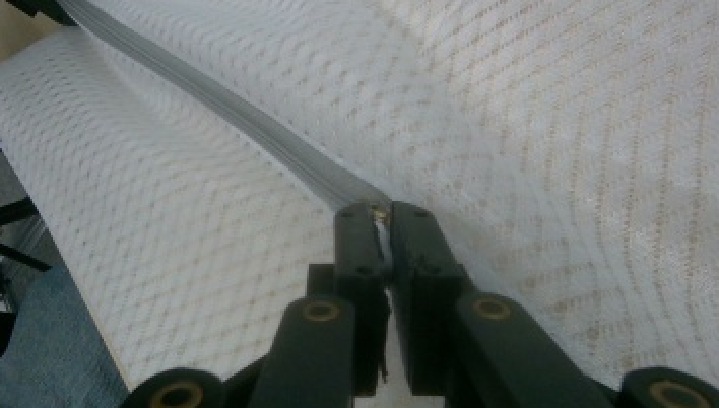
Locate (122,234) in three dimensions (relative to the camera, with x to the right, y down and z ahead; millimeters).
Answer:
(-96, 12, 174)

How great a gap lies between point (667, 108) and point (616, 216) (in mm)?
29

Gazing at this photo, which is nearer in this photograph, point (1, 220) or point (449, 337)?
point (449, 337)

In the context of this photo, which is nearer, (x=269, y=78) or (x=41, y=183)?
(x=269, y=78)

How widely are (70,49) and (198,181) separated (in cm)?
12.5

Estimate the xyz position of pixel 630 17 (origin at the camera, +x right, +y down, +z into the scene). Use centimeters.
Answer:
(7.3, -5.0, 12.2)

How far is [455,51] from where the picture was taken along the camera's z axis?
142 mm

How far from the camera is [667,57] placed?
11.6 centimetres

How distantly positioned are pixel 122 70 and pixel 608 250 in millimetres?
218

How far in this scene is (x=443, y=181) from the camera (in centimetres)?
12.3

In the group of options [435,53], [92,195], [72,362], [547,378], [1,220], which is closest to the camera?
[547,378]

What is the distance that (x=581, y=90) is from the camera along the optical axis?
0.124m

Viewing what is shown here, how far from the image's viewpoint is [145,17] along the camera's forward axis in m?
0.203

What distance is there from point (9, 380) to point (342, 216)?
0.899 feet

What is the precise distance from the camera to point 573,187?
0.124m

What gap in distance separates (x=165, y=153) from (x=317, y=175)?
0.078 metres

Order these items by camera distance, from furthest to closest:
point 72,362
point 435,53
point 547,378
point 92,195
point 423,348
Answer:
point 72,362
point 92,195
point 435,53
point 423,348
point 547,378

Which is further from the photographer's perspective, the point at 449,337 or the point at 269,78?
the point at 269,78

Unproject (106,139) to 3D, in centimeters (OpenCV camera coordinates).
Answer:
(-11.2, -2.9, 19.0)

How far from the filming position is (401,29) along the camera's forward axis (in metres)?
0.154

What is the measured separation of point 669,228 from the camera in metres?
0.112

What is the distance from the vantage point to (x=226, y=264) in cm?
15.9

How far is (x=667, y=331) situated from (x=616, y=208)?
0.107 ft
